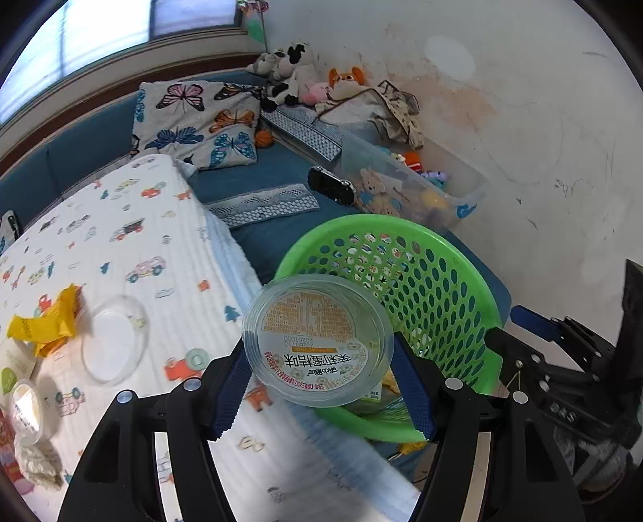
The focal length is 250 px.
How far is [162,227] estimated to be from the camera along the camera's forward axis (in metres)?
0.263

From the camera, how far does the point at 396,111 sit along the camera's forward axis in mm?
672

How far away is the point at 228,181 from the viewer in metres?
0.830

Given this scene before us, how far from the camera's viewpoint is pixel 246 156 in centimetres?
89.4

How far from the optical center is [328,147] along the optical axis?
81.9 cm

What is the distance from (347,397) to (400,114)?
2.839 feet

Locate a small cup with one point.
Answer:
[26, 406]

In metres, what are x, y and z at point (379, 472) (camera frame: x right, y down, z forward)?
(0.047, 0.159, 0.146)

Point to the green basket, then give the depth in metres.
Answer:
(422, 289), 0.361 metres

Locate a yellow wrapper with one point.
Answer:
(44, 325)

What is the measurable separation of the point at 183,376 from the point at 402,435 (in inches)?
7.36

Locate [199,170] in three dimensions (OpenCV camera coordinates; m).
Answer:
(-0.479, -0.410, 0.837)

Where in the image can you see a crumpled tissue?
(36,462)

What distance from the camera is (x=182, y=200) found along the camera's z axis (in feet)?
0.974

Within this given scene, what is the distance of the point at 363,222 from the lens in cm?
30.7

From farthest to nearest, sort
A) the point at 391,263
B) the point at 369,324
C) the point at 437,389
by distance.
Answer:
the point at 391,263, the point at 369,324, the point at 437,389

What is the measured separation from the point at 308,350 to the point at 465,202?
58.7 cm

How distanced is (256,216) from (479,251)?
0.780 meters

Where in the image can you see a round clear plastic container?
(318, 341)

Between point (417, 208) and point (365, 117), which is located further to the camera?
point (365, 117)

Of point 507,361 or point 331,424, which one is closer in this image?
point 507,361

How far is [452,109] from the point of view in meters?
0.598

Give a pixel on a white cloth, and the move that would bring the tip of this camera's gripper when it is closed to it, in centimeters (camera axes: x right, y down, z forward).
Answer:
[141,249], offset (-21.6, -6.3, 10.9)
